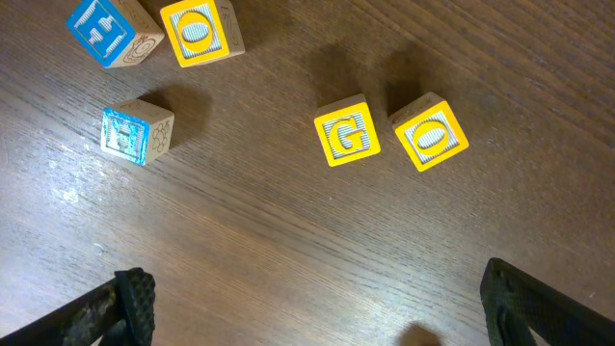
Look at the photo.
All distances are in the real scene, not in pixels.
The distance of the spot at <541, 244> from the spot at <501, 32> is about 14.9 centimetres.
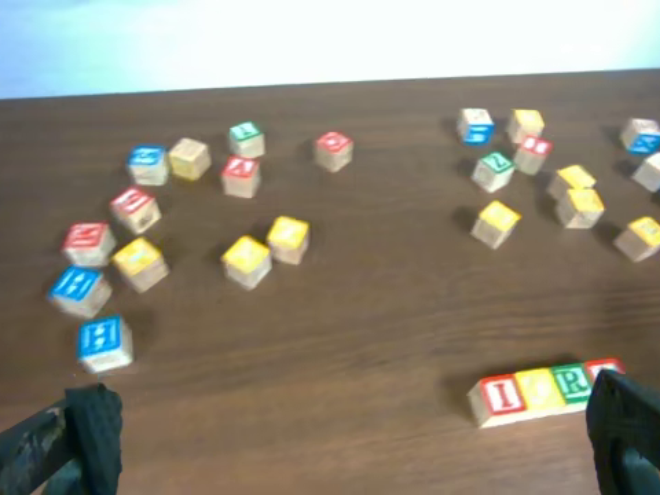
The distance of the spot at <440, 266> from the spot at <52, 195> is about 42.0 centimetres.
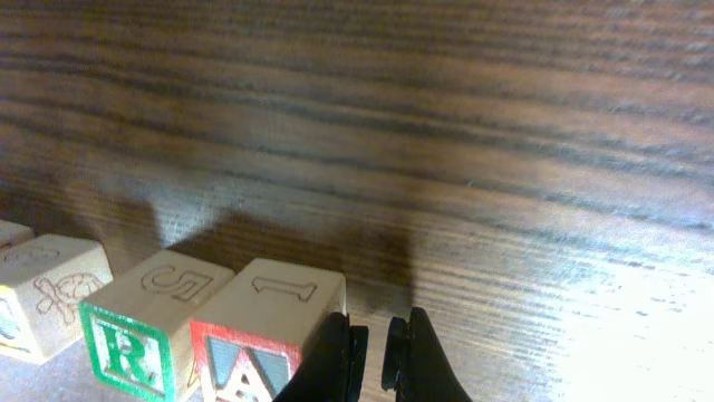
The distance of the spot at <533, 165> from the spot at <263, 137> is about 6.7 centimetres.
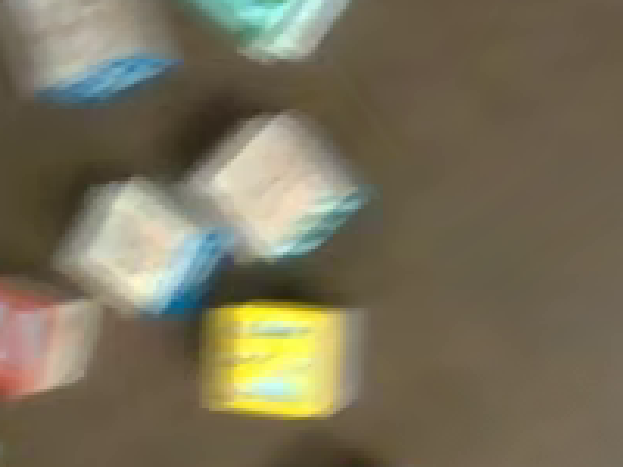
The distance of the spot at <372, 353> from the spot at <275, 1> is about 11.0 centimetres.
